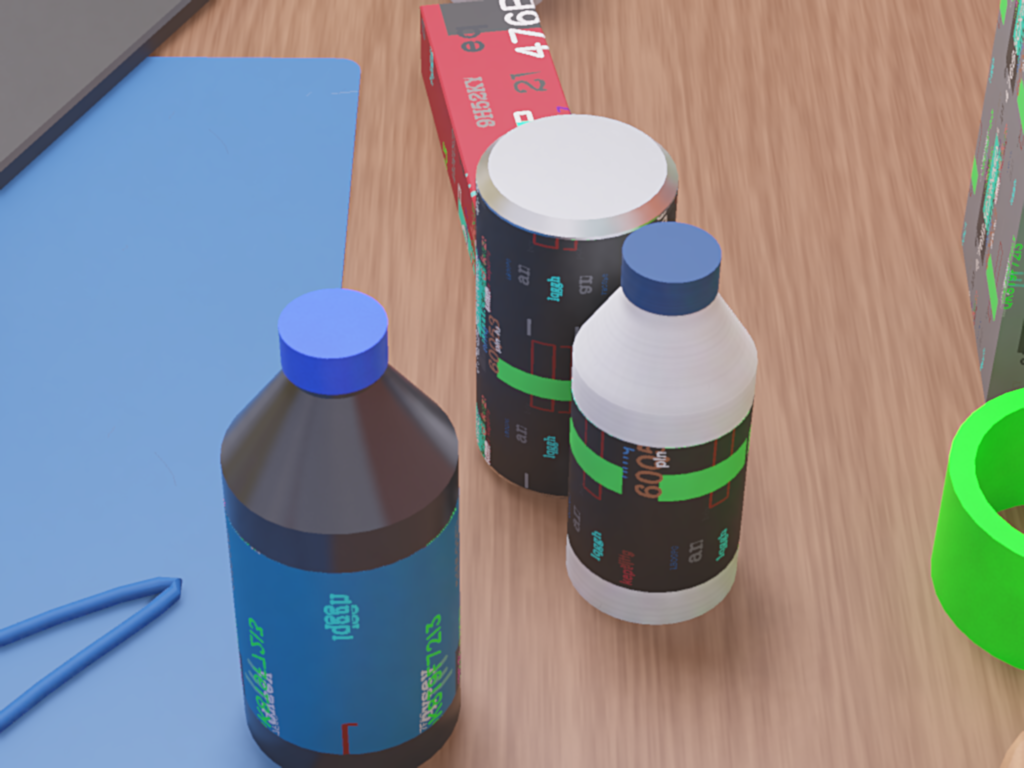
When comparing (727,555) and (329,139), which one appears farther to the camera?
(329,139)

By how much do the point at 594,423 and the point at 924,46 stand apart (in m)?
0.382

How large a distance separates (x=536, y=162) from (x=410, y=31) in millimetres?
299

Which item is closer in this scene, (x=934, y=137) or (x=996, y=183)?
(x=996, y=183)

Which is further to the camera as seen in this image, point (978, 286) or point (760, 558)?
point (978, 286)

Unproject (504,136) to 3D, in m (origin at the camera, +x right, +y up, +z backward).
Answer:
(-0.002, 0.082, -0.777)

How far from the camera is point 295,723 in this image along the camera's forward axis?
710 mm

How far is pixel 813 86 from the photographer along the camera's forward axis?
1018 mm

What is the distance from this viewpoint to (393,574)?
0.669 meters

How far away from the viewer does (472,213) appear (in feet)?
2.961

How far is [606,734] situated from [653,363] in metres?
0.121

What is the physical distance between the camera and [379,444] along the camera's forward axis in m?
0.653

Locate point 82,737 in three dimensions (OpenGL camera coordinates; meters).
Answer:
(-0.134, -0.111, -0.738)

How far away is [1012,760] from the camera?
0.570 meters

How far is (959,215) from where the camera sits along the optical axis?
37.38 inches

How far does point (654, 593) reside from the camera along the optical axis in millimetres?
769

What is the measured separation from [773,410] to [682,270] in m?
0.166

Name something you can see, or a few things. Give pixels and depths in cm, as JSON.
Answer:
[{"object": "bottle", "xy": [660, 434], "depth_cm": 72.3}]
